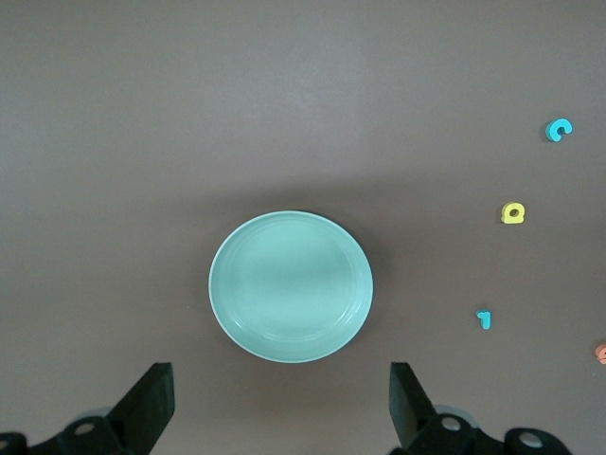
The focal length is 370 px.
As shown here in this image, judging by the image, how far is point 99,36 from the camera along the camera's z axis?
39.7 centimetres

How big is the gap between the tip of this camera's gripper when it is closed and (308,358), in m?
0.317

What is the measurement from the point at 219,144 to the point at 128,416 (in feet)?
1.157

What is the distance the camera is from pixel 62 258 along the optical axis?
0.461 metres

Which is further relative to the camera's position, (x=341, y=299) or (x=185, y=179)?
(x=341, y=299)

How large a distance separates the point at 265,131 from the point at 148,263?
0.222 meters

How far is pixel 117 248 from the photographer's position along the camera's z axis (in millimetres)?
457

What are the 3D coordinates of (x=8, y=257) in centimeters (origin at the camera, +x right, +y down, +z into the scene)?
(-37.7, 3.3, 46.1)

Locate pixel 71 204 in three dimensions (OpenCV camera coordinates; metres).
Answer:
(-0.286, -0.033, 0.443)

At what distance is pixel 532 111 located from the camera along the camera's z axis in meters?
0.415

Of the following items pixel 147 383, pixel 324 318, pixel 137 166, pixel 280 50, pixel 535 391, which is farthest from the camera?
pixel 535 391

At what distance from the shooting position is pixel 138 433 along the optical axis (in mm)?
120

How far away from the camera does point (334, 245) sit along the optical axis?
44.5cm

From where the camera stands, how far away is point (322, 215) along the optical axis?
1.464 ft

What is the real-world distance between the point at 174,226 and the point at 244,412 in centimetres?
28.2

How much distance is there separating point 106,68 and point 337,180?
28.8 cm

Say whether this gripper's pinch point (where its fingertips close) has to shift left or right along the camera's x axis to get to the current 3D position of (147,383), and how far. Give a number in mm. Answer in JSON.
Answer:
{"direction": "left", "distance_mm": 47}

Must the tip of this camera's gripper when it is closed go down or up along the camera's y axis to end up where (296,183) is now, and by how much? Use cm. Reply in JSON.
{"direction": "up", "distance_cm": 11.9}

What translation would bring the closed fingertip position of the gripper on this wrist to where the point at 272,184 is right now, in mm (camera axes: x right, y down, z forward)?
(-30, -118, 273)

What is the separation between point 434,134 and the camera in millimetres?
422

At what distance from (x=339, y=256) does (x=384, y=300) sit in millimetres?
87

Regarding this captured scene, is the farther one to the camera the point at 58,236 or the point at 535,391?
the point at 535,391

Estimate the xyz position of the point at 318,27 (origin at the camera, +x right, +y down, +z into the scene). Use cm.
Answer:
(1.4, -22.0, 39.4)

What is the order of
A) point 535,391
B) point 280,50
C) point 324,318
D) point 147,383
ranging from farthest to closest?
point 535,391 > point 324,318 > point 280,50 > point 147,383

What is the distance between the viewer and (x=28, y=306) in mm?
477

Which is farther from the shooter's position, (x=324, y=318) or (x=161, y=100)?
(x=324, y=318)

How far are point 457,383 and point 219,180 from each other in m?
0.419
